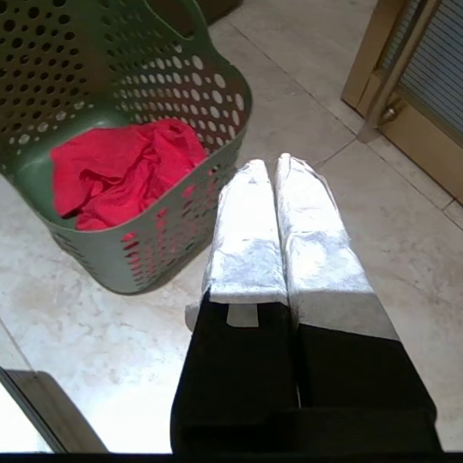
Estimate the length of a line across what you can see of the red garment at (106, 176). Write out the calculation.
Real span: about 24.8 cm
Edge pixels: (53, 203), (195, 132)
Span in pixels = sqrt((195 - 53)^2 + (203 - 132)^2) = 159 px
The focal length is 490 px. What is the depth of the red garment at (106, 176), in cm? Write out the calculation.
Distance from the camera = focal length * real span / span in pixels = 490 * 24.8 / 159 = 76.4 cm
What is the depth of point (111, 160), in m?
0.753
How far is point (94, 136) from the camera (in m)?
0.811
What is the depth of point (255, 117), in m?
0.900
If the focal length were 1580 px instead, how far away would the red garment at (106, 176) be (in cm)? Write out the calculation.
Distance from the camera = focal length * real span / span in pixels = 1580 * 24.8 / 159 = 246.4 cm
